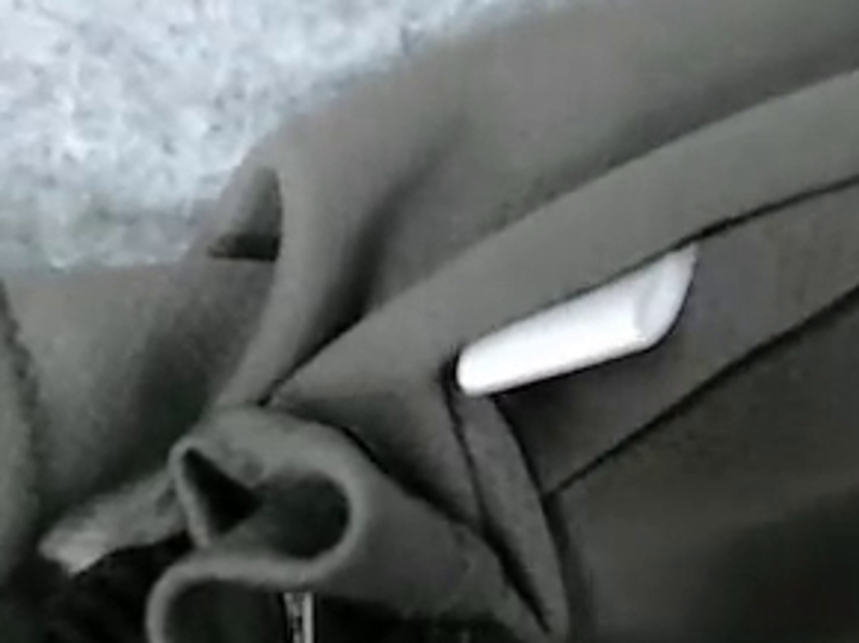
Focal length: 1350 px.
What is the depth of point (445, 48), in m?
0.117
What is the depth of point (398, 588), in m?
0.114
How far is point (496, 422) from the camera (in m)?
0.124
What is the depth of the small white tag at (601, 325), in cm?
11.8
